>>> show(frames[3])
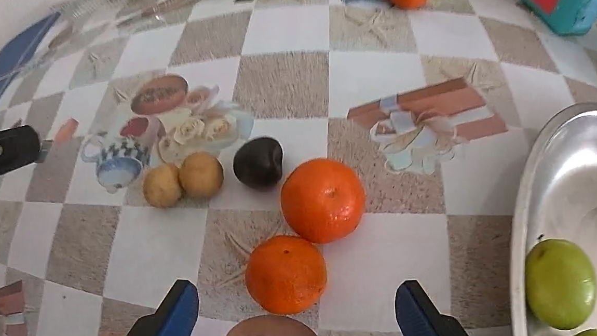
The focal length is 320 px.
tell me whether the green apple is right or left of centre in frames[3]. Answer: right
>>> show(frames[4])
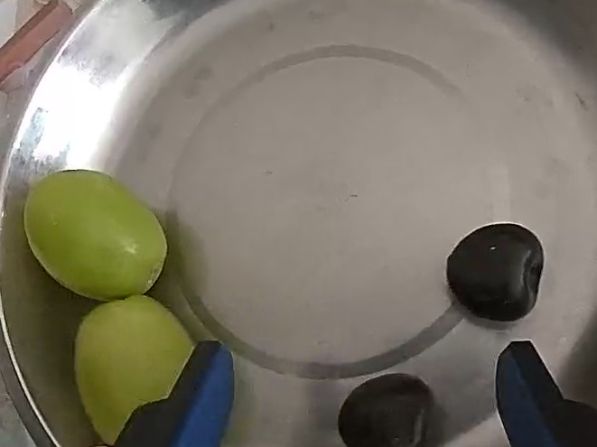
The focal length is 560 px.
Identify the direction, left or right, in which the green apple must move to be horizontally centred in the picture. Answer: right
